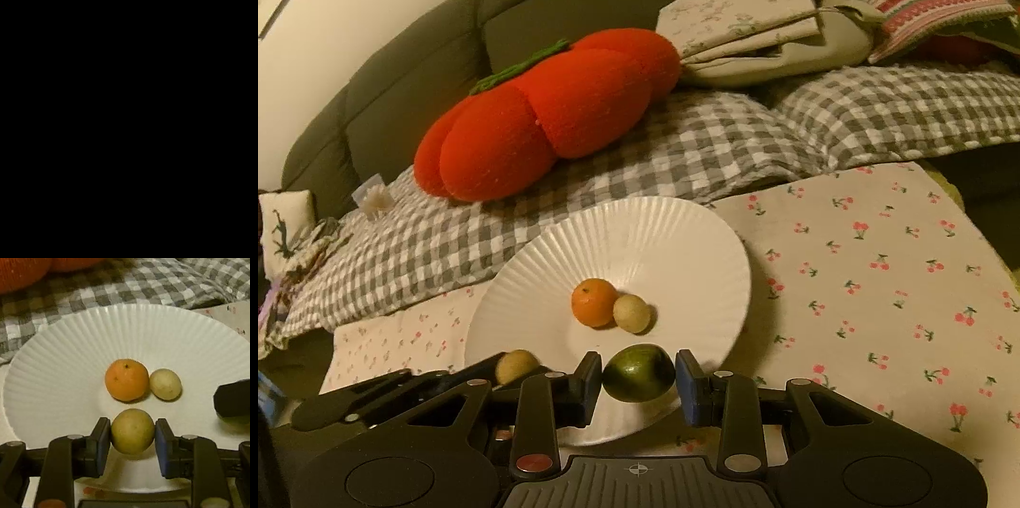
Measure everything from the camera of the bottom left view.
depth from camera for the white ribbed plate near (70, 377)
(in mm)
239 mm
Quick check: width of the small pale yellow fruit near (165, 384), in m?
0.027 m
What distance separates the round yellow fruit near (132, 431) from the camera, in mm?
139 mm
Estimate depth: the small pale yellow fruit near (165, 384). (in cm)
22.6 cm
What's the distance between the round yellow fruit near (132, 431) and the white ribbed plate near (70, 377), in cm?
11.6 cm
